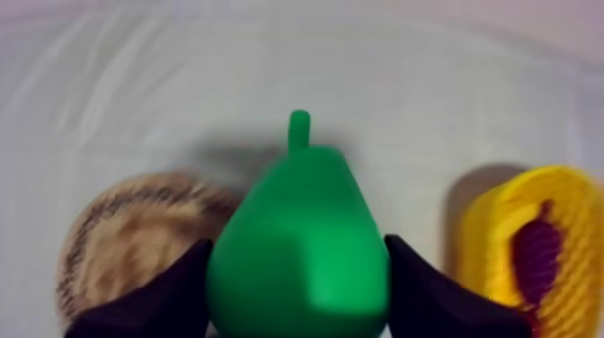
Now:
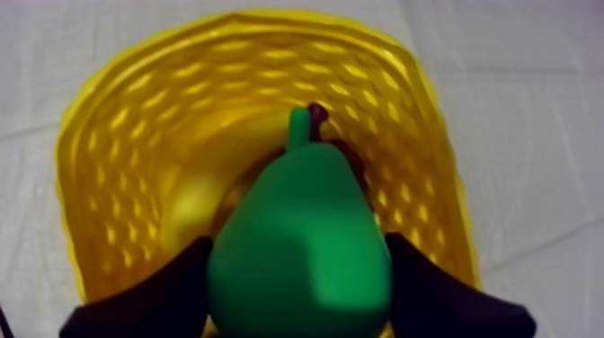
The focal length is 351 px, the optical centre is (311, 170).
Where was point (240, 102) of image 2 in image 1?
[521, 199]
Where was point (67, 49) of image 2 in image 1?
[399, 118]
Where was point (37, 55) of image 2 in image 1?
[371, 112]
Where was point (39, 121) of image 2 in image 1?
[375, 167]
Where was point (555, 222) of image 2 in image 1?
out of view
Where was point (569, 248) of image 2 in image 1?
out of view
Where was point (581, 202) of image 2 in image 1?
out of view
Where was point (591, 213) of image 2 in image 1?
out of view
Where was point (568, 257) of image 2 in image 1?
out of view
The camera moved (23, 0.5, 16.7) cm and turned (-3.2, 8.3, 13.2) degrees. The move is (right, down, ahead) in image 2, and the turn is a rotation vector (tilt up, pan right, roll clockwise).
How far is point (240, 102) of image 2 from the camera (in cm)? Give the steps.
In image 1: (521, 199)
Lens distortion: too large to triangulate
Depth by eye: about 21.0 cm
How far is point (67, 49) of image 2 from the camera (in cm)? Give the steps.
In image 1: (399, 118)
Lens distortion: too large to triangulate
Depth by eye: about 22.8 cm
